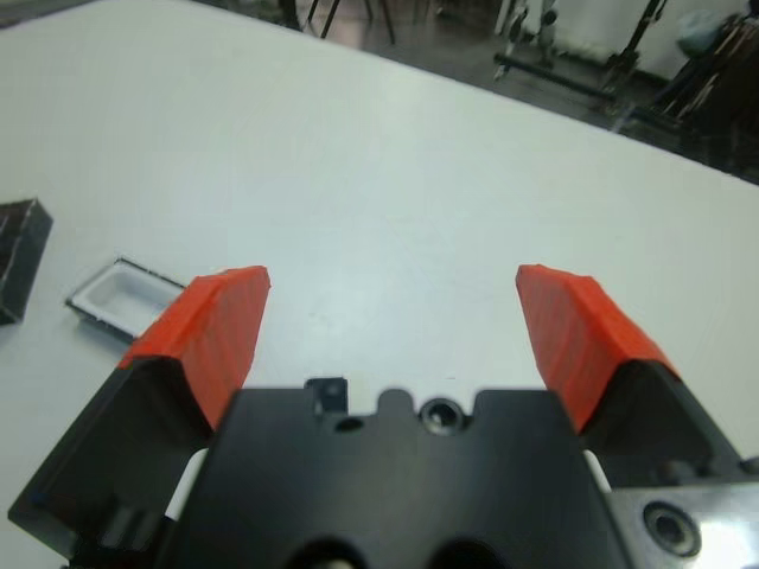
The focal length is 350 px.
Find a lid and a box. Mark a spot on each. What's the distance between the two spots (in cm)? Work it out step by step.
Lid: at (20, 254), depth ~ 25.2 cm
Box: at (122, 298), depth ~ 25.9 cm
Offset in the image plane ~ 8.0 cm
Depth offset = 25.9 - 25.2 = 0.7 cm
Straight-line distance = sqrt(offset in the image plane**2 + depth offset**2) = sqrt(8.0**2 + 0.7**2) = 8.0 cm
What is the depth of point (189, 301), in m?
0.084
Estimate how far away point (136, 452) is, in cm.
6.5
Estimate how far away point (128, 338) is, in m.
0.226
